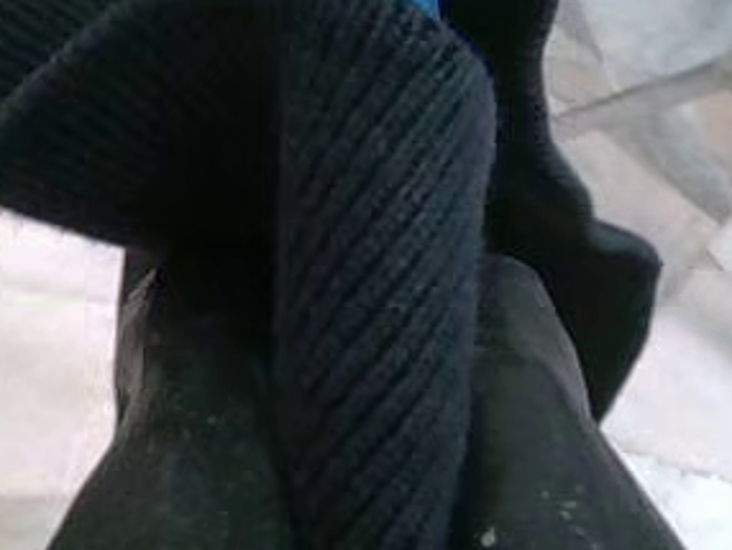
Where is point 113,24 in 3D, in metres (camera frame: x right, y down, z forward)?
(-0.016, -0.016, 0.063)

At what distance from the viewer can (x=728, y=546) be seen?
2.895ft

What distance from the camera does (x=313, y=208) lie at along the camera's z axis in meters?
0.060

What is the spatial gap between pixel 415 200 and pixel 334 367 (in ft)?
0.035

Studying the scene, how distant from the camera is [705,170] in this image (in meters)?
1.073

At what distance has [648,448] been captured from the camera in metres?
0.916

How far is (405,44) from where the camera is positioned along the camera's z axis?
61 millimetres

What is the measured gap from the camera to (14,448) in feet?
2.806

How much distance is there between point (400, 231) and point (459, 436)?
0.041ft

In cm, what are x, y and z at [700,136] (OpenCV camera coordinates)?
(34.0, -14.1, 109.4)

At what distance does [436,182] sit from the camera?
61 millimetres

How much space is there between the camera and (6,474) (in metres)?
0.844

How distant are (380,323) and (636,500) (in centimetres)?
1.8

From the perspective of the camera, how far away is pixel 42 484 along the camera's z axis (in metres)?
0.843

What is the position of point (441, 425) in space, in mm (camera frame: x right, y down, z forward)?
(4, 9, 60)
